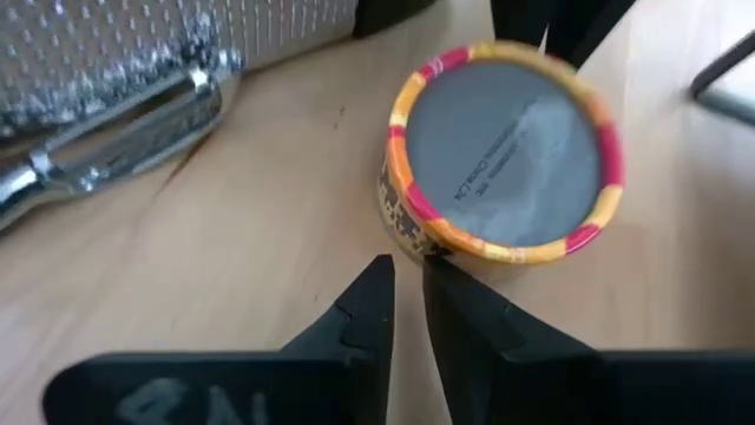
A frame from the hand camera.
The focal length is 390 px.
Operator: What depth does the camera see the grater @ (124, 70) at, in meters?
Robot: 0.105 meters
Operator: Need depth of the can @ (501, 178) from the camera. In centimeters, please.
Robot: 9.7 centimeters
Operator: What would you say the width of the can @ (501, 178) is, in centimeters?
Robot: 6.2 centimeters
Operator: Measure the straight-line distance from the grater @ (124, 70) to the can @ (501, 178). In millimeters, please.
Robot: 106 millimeters
